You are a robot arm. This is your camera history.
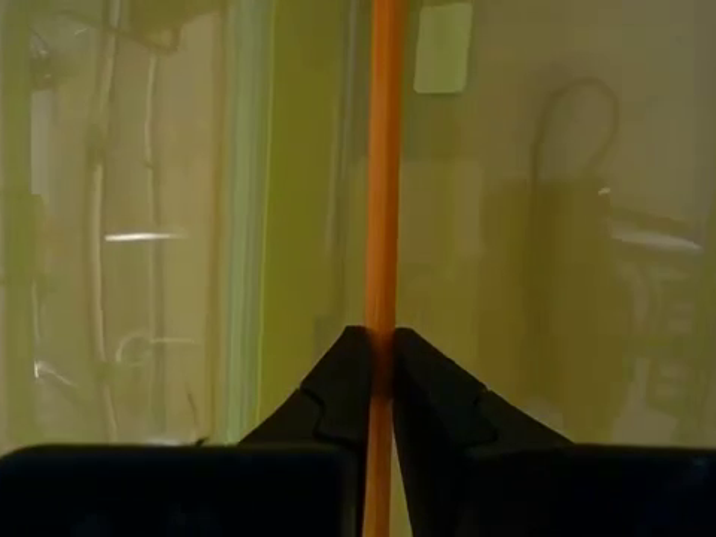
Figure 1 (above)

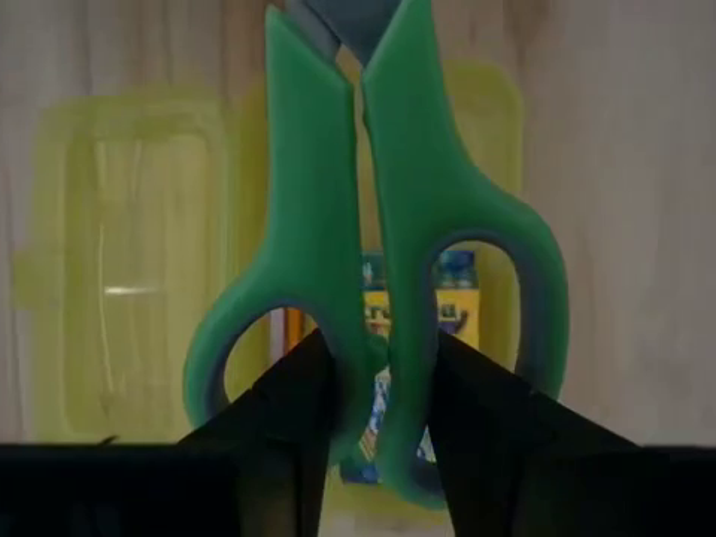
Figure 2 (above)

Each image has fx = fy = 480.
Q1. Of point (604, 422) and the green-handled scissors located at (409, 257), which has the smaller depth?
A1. The green-handled scissors located at (409, 257)

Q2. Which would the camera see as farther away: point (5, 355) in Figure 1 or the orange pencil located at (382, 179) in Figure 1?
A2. Point (5, 355) in Figure 1

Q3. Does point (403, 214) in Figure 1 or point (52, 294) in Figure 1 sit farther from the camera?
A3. Point (52, 294) in Figure 1

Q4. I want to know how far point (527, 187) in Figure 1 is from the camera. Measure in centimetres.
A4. Approximately 14.1cm

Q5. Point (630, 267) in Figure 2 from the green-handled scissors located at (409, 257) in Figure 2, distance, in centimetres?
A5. Approximately 20.1cm

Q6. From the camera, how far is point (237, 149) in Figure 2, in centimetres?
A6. Approximately 27.4cm

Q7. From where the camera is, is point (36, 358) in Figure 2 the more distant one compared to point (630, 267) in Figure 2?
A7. Yes

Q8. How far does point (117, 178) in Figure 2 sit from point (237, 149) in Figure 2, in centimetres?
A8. Approximately 8.5cm

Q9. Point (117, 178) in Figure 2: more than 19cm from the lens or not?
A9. Yes

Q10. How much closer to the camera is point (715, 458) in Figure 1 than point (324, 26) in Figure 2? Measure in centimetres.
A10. 4.7cm

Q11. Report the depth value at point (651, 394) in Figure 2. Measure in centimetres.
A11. Approximately 24.3cm

